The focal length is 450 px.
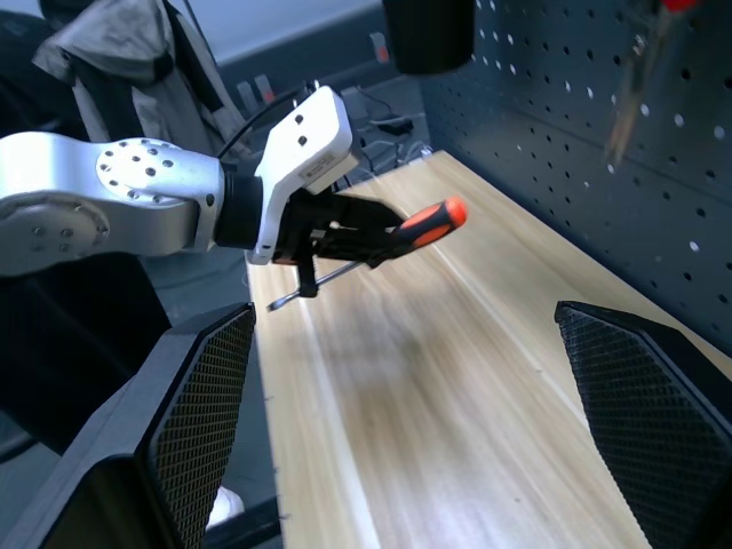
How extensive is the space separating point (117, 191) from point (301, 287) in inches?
4.91

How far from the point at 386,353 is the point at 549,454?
0.468 ft

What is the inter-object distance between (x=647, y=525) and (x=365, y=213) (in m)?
0.251

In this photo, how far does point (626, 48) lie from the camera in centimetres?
25.0

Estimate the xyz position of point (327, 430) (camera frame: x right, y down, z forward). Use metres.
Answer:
(-0.022, 0.113, 0.327)

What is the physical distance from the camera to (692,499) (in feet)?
0.208

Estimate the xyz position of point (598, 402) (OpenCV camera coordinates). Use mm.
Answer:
(47, 25, 87)

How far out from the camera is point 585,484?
0.821 feet

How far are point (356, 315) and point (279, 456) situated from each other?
142 mm

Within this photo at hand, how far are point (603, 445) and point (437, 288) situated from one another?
325 mm

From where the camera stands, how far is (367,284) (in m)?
0.443

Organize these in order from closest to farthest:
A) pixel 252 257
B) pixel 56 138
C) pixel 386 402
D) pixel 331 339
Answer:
pixel 56 138 → pixel 252 257 → pixel 386 402 → pixel 331 339

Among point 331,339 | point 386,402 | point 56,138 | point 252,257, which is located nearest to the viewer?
point 56,138

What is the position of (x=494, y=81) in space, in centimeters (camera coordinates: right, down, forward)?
(12.4, -17.6, 40.8)

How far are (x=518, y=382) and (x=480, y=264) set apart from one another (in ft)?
0.439

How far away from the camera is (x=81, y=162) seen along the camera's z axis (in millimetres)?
232

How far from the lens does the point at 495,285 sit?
1.279ft

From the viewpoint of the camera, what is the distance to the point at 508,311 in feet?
1.189

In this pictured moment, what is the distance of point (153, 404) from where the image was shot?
63 mm

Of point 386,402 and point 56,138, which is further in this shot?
point 386,402

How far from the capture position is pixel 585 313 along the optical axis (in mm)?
92

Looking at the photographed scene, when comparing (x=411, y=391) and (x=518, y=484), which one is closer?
(x=518, y=484)
